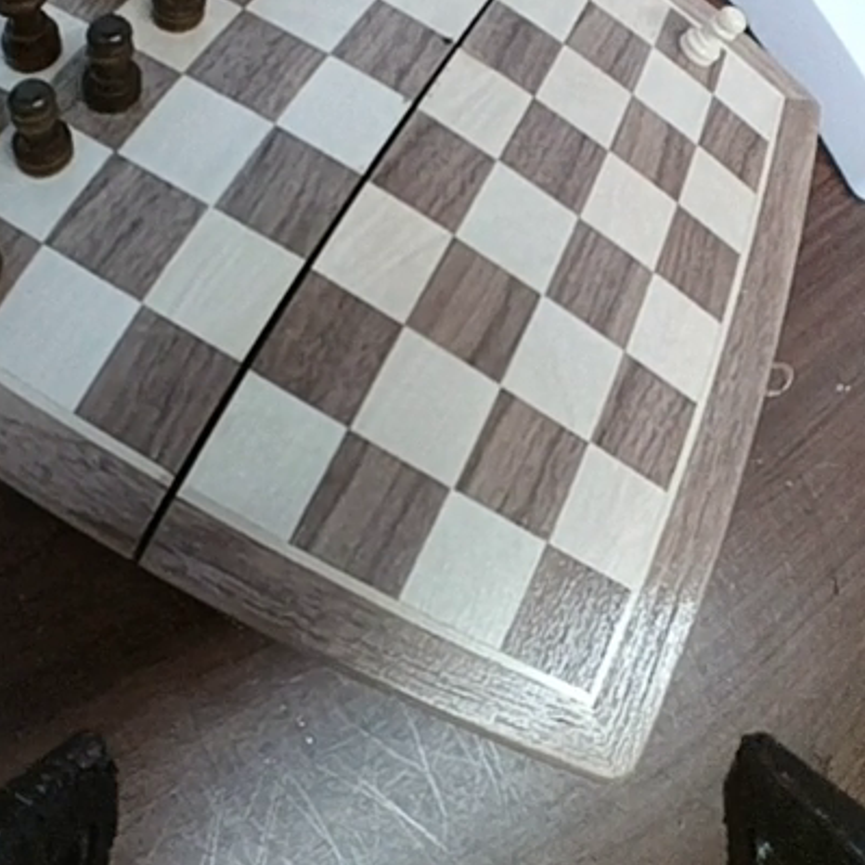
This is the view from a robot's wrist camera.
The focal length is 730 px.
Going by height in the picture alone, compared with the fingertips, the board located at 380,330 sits higher.
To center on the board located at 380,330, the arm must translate left.
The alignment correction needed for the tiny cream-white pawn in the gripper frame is 105 millimeters right and 114 millimeters up.
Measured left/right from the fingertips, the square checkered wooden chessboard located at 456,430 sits 8 millimeters right.
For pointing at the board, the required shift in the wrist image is up.
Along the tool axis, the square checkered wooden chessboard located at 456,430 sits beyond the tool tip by 101 millimeters.
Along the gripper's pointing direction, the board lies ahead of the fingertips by 110 millimeters.
